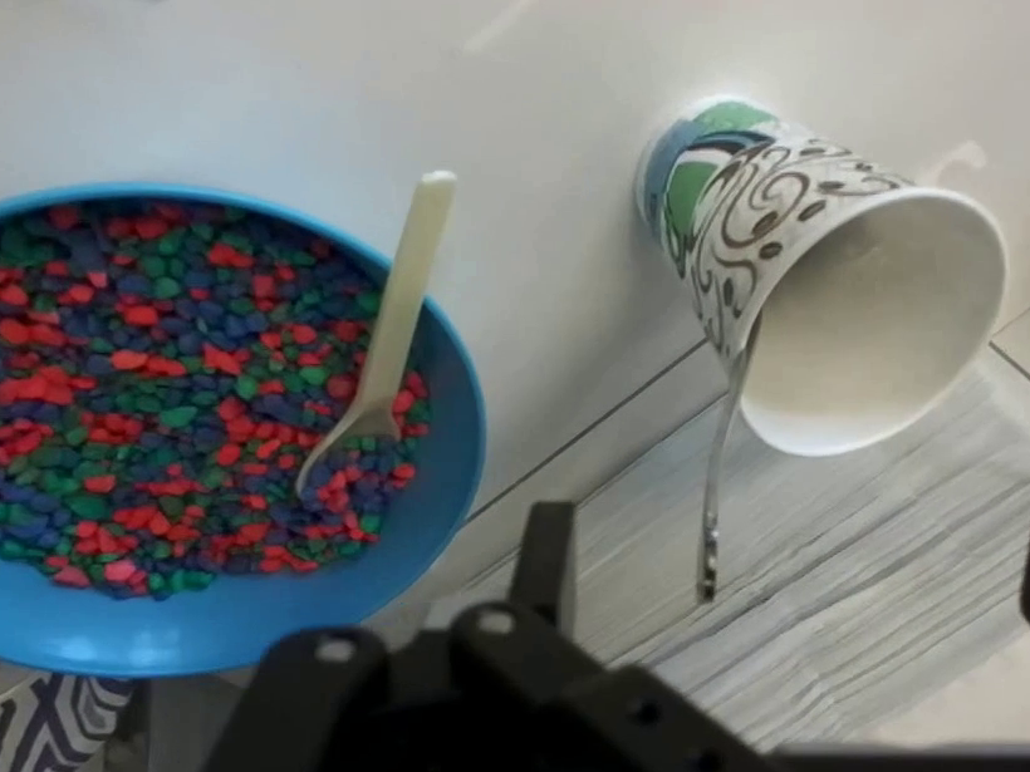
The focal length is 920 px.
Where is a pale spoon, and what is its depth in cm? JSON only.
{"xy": [395, 315], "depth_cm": 25.0}
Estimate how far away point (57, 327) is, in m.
0.26
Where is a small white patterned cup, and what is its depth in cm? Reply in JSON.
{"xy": [754, 207], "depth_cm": 25.9}
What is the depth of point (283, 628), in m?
0.32
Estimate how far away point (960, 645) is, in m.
0.28
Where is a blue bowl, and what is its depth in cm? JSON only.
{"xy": [133, 647], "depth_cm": 30.6}
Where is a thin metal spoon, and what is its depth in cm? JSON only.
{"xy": [714, 490], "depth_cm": 37.2}
